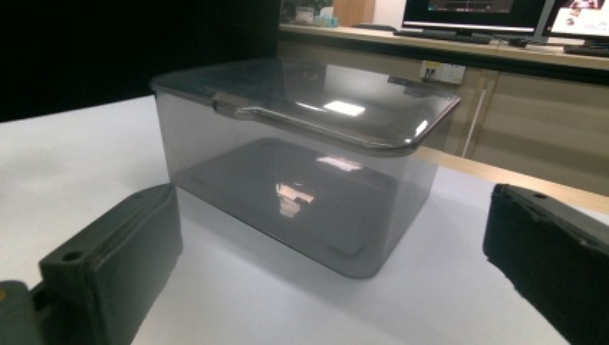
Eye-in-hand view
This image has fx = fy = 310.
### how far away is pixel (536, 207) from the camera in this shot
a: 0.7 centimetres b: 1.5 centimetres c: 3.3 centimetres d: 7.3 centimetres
d: 7.3 centimetres

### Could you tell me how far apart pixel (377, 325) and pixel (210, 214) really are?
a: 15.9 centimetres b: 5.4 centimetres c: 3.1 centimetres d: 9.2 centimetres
a: 15.9 centimetres

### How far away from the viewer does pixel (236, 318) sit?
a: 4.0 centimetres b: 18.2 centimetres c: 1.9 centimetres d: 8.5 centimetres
b: 18.2 centimetres

